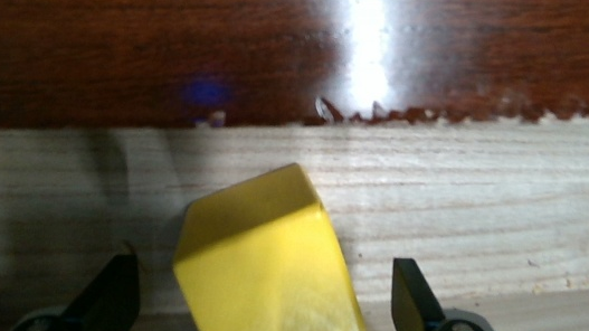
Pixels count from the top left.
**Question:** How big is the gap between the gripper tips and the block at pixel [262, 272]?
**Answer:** 34 mm

